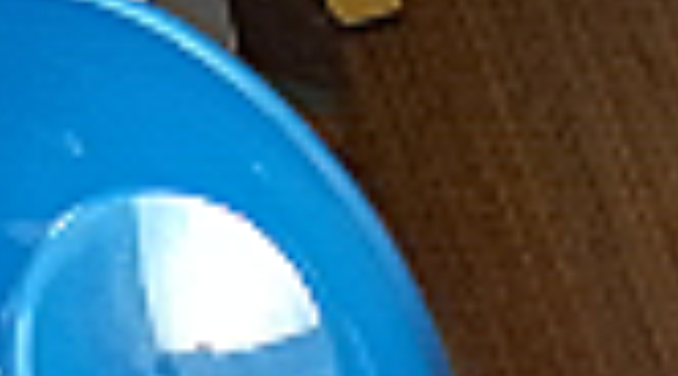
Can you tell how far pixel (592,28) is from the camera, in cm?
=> Roughly 91.8 cm
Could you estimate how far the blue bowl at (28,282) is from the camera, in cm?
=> Roughly 19.6 cm
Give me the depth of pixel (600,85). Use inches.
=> Roughly 36.2 in
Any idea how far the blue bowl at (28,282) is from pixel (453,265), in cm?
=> Roughly 82.0 cm
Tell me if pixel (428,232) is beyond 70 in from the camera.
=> No
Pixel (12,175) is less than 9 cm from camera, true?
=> No
